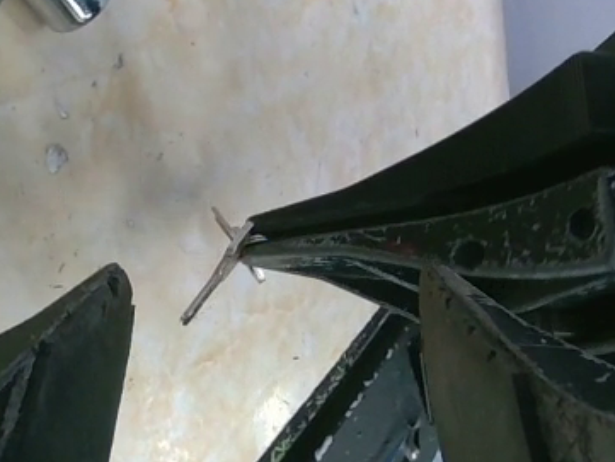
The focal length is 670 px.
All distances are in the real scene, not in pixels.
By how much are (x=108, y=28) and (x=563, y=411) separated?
190 mm

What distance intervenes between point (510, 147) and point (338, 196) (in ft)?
0.177

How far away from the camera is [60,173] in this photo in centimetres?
20.2

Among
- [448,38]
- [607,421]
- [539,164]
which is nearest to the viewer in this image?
[607,421]

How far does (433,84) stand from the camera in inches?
19.79

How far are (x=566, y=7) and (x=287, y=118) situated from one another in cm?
50.0

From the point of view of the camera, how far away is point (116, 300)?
0.135 m

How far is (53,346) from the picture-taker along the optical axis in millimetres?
99

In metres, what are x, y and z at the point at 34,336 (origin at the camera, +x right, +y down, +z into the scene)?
(-0.042, 0.016, 0.102)

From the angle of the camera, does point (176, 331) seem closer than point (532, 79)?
Yes

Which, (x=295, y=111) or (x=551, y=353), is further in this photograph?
(x=295, y=111)

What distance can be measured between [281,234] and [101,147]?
0.067 metres

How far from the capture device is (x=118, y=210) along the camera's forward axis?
225mm

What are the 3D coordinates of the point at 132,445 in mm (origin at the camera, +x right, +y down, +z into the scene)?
(-62, 76, 236)

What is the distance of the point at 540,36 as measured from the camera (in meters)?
0.717

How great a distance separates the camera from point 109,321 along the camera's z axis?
0.428 feet

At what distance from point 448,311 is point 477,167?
6.5 centimetres

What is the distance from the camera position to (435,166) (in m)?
0.188

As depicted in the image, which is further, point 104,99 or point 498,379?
point 104,99

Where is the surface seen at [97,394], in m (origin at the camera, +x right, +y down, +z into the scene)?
(-0.039, 0.030, 0.123)

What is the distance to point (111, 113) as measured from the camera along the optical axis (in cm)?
22.0

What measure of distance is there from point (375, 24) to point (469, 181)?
0.254 m

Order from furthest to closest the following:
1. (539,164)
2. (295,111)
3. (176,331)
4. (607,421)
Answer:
(295,111) → (176,331) → (539,164) → (607,421)
